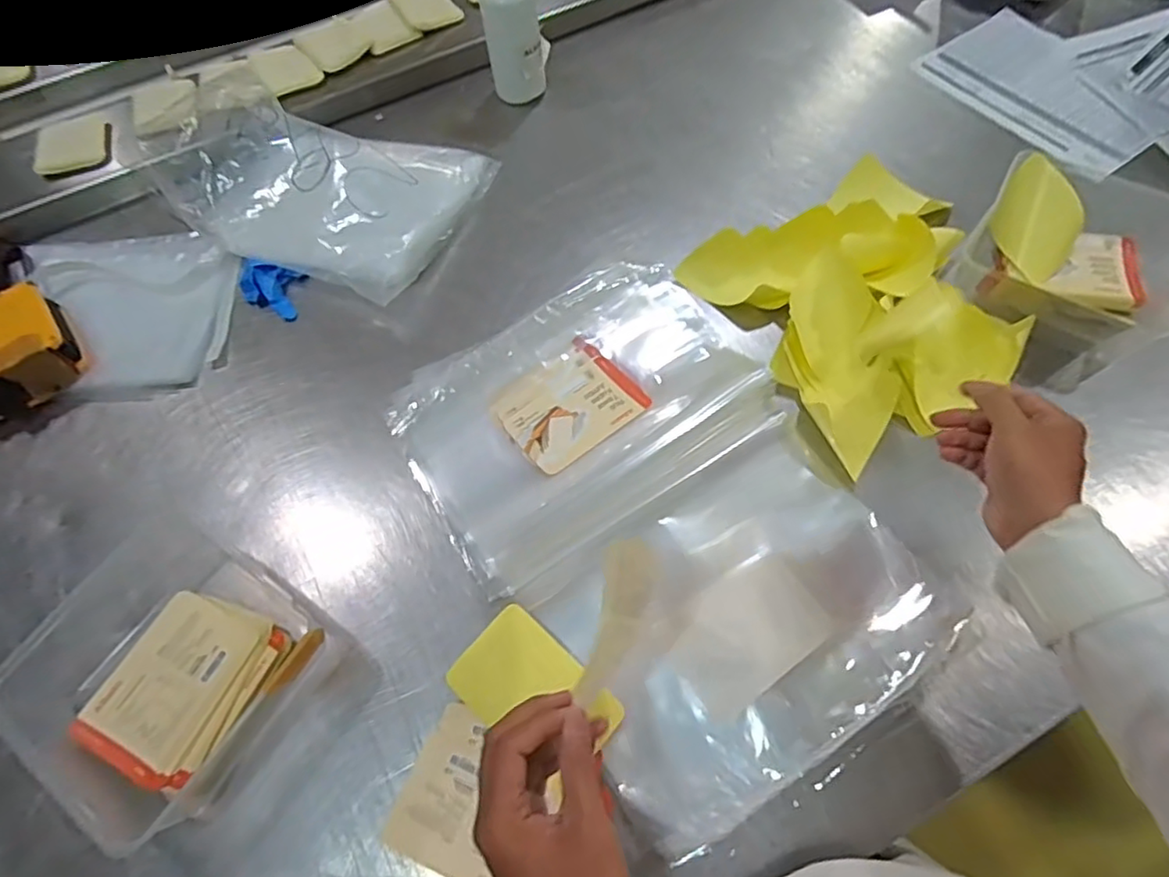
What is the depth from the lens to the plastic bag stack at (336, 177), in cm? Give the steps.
Edges: (144, 125), (449, 239)
Physical size across the view ≈ 40.2 cm
Apparent size = √((449 − 144)² + (239 − 125)²) = 326 px
Focal length ≈ 620 px
Depth = focal length × physical size ÷ apparent size = 620 × 40.2 ÷ 326 = 76.5 cm
